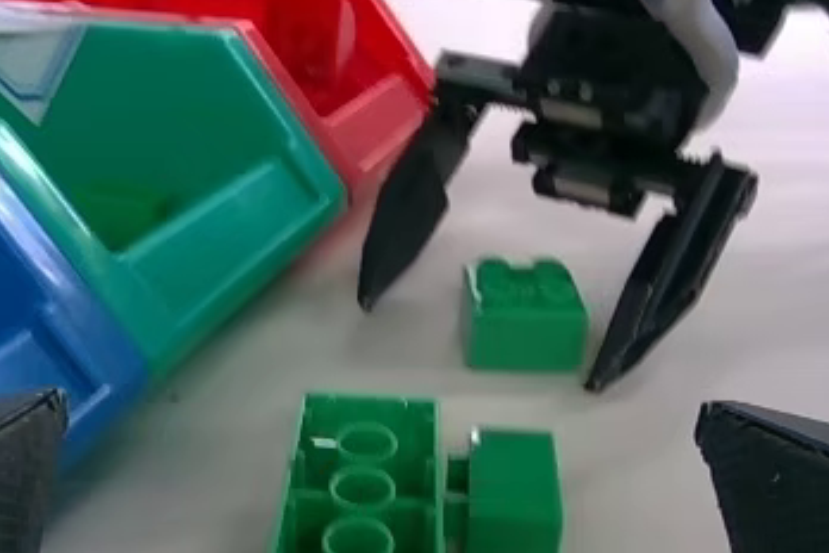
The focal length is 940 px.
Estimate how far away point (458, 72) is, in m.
0.292
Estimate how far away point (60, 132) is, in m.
0.322
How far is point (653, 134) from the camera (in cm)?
26.2
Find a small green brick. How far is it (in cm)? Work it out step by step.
Position in the image: (522, 311)
Edge pixels: (463, 314), (587, 314)
Span in pixels = 587 − 463 = 124 px
True span ≈ 3.4 cm
Distance = focal length × true span ÷ span in pixels = 940 × 3.4 ÷ 124 = 25.8 cm
